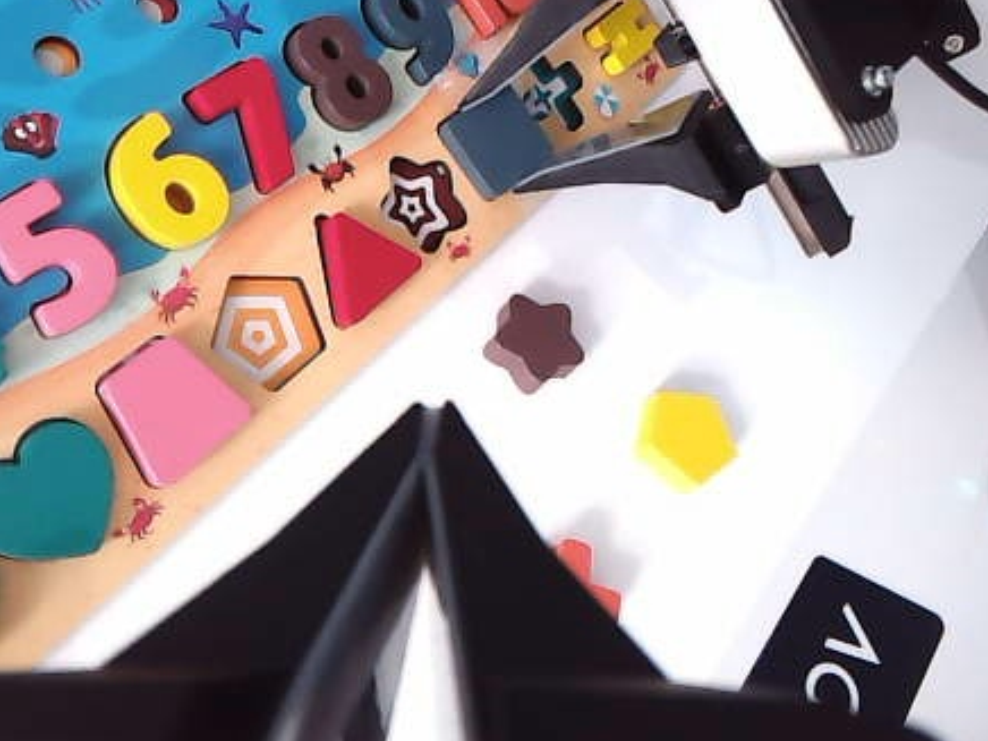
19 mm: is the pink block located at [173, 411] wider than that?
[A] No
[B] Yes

B

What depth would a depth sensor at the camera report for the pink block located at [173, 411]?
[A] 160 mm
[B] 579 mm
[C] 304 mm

C

